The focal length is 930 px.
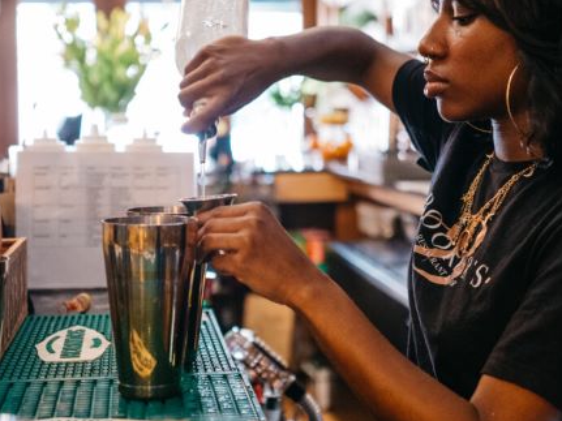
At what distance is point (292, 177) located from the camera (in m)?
5.19

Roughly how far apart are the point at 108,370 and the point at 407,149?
11.7 feet

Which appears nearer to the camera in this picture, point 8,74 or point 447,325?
point 447,325

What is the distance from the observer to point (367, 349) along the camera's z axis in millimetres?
1016

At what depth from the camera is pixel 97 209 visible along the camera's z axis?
186 cm

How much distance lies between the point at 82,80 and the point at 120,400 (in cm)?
224

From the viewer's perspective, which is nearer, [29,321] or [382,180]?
[29,321]

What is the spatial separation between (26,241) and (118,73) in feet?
4.93

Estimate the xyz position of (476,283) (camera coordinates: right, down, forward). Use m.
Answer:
(0.25, 0.09, 1.16)

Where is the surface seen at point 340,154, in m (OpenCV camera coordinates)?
(0.36, -0.34, 5.53)

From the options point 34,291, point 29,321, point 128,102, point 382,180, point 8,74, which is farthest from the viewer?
point 8,74

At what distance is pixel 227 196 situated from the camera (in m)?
1.11

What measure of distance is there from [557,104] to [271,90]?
5042 mm

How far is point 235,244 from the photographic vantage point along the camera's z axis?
3.32 feet

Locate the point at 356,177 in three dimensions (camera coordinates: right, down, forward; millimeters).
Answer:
(385, -166, 4715)

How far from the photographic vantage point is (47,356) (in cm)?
122

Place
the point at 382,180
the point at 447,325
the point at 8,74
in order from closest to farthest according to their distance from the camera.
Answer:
the point at 447,325 < the point at 382,180 < the point at 8,74

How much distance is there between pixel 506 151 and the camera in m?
1.27

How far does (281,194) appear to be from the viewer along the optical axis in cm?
516

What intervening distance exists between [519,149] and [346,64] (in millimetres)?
530

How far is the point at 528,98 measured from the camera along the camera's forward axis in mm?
1131

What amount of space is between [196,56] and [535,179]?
522 millimetres

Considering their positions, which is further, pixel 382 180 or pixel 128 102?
pixel 382 180
